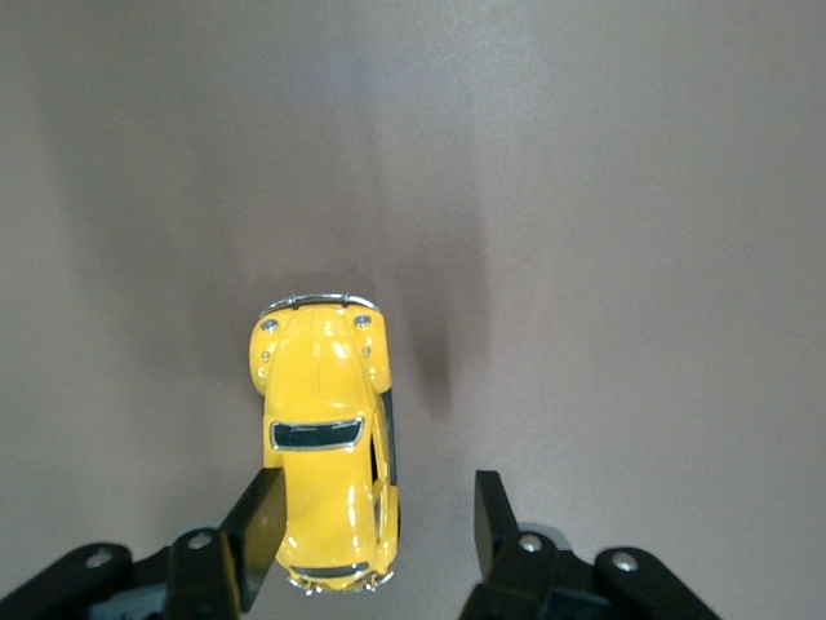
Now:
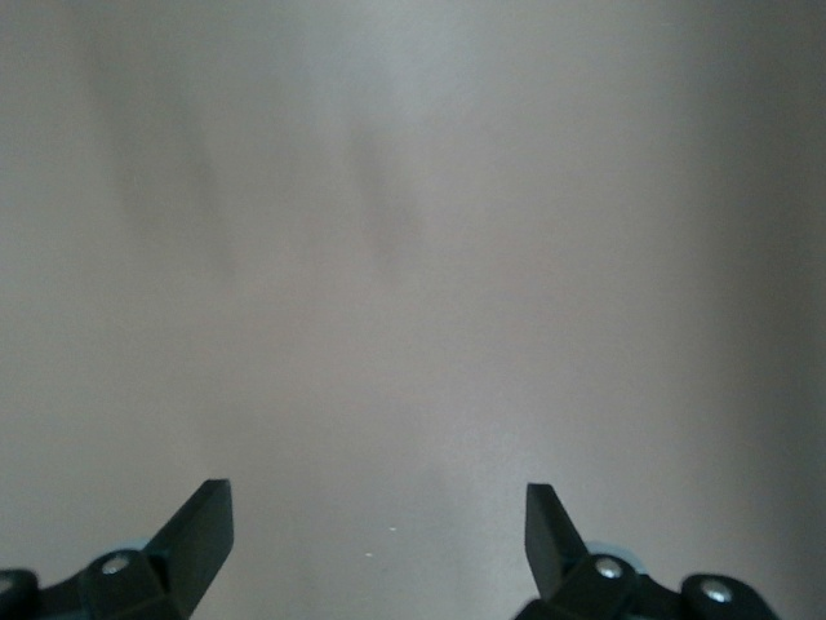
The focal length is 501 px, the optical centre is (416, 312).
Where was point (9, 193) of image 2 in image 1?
[23, 394]
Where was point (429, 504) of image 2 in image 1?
out of view
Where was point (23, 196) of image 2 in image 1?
[45, 401]
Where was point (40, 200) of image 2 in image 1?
[70, 407]
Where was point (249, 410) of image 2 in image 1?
out of view
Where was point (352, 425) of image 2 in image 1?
out of view
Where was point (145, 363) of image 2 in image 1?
out of view
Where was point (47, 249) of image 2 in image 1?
[77, 478]
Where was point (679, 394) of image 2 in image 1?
out of view
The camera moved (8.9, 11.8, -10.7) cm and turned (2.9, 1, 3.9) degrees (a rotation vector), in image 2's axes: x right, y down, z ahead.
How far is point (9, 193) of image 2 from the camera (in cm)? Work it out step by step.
Match in image 1: (23, 394)
Lens distortion: small
With the camera's turn undone = (23, 394) rotated by (-2.9, -1, -3.9) degrees = (12, 449)
Shift in y = 449 - 193 = 256 px
Pixels from centre = 449 - 312 = 137 px
Depth = (focal length * move down - pixels from centre * move ahead) / shift = (501 * 11.8 - 137 * (-10.7)) / 256 = (5911.8 - (-1465.9)) / 256 = 7377.7 / 256 = 28.8 cm
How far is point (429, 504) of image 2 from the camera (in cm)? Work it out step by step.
Match in image 1: out of view, so can't triangulate
Depth by eye ≈ 31.8 cm
